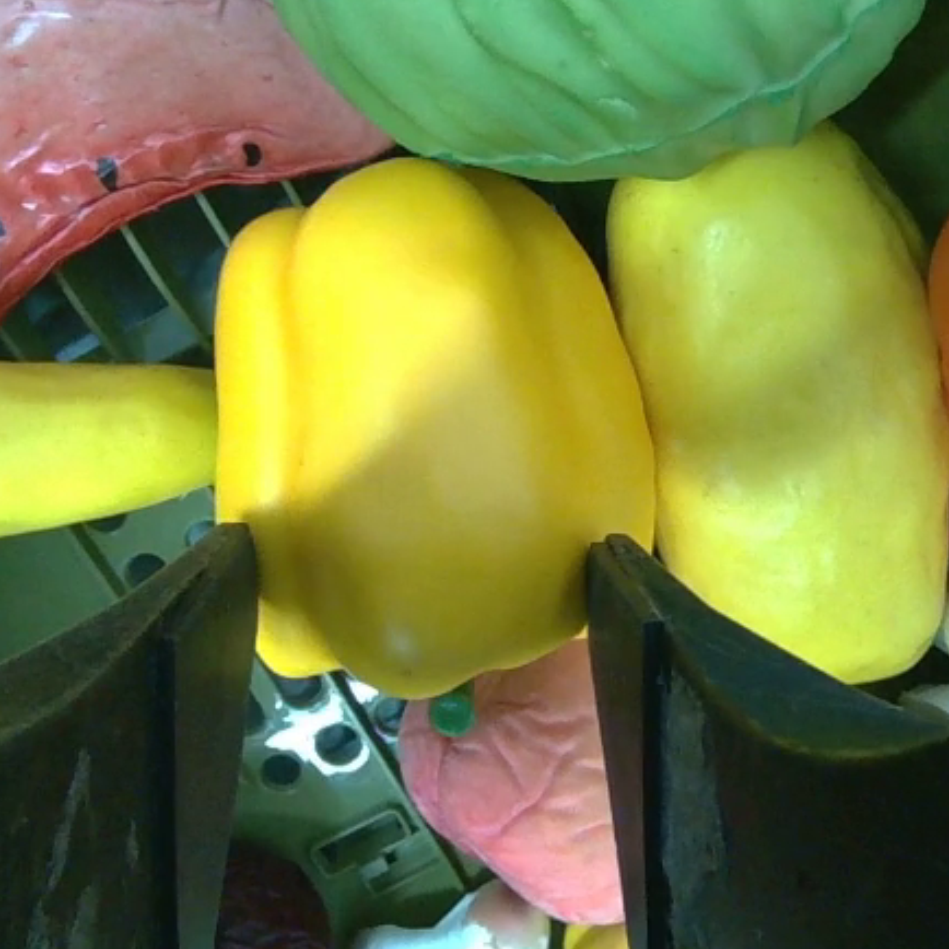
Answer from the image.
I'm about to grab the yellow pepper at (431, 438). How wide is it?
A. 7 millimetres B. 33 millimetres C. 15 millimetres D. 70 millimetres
D.
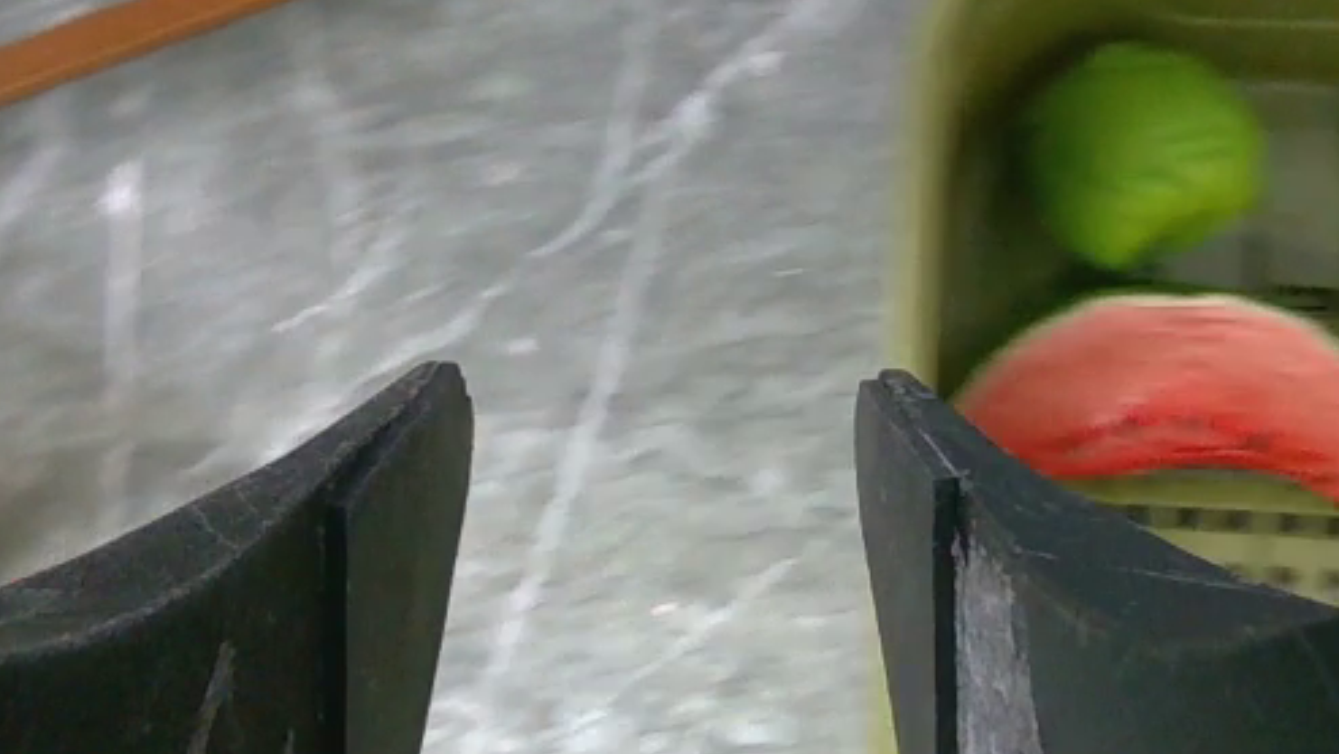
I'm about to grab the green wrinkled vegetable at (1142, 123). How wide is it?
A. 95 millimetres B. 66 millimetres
B.
